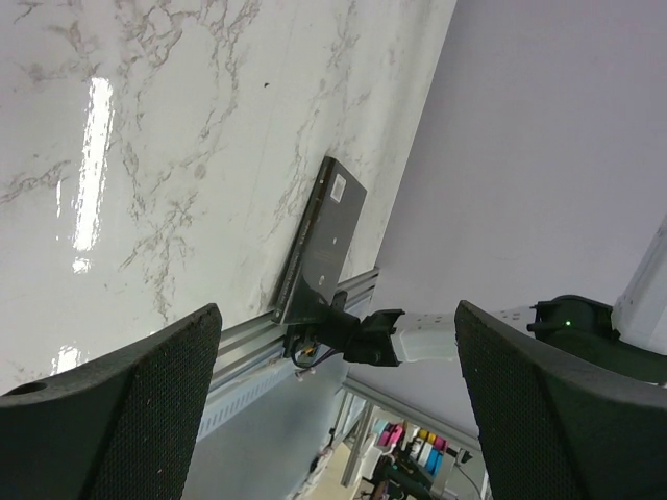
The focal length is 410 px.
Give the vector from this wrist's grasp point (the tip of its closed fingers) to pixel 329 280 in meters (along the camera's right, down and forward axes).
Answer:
(-0.013, 0.024, 0.458)

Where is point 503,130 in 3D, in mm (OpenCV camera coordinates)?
(328, -242, 812)

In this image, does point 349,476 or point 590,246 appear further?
point 349,476

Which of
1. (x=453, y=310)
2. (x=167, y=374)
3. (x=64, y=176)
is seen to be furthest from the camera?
(x=453, y=310)

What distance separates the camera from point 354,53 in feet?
1.62

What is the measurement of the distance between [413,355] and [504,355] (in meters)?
0.50

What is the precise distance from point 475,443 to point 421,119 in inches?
27.79

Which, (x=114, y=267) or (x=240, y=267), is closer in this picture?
(x=114, y=267)

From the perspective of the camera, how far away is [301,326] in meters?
0.60

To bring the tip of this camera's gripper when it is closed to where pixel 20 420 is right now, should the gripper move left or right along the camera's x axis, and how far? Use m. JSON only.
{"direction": "left", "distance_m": 0.042}

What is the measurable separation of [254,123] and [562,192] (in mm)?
655

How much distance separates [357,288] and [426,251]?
0.18 meters

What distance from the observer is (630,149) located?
734 mm

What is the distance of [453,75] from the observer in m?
0.83

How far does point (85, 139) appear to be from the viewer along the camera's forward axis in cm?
23.6

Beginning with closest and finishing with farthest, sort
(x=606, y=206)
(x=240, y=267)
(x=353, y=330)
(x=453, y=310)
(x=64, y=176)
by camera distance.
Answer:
(x=64, y=176) → (x=240, y=267) → (x=353, y=330) → (x=606, y=206) → (x=453, y=310)

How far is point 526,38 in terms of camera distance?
2.554 feet

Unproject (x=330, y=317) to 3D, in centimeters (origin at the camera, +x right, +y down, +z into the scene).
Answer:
(-1.4, 10.3, 64.3)

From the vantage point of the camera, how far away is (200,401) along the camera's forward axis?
0.408 feet

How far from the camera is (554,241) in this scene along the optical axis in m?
0.80

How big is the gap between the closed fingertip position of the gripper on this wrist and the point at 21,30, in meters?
0.20

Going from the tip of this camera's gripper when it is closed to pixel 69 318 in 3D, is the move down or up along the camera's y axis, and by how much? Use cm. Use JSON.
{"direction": "down", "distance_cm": 2.5}

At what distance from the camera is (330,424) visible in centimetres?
104.4

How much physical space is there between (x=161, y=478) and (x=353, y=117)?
1.689ft

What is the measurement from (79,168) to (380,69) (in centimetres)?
45.0

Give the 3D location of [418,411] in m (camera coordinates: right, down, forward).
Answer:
(0.181, 0.368, 0.934)

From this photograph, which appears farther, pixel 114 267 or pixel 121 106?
pixel 114 267
